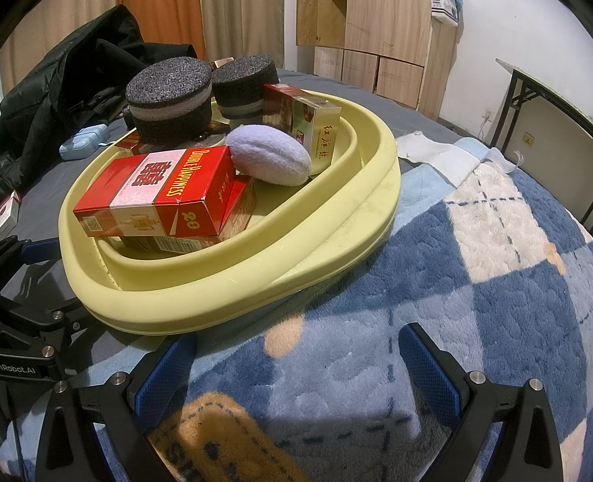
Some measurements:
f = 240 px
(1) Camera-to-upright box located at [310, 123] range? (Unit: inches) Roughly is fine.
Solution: About 6 in
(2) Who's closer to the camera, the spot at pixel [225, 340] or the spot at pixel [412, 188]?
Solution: The spot at pixel [225, 340]
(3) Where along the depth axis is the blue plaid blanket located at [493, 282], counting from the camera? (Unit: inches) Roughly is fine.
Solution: About 4 in
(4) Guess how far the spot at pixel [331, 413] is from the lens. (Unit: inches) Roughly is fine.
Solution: About 3 in
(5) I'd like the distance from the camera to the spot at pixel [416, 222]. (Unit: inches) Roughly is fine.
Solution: About 5 in
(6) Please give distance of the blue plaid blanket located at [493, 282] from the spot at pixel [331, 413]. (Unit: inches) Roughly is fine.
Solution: About 4 in
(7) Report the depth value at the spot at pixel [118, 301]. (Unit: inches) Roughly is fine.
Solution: About 3 in
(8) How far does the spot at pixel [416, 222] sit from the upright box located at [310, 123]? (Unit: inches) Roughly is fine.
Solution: About 4 in
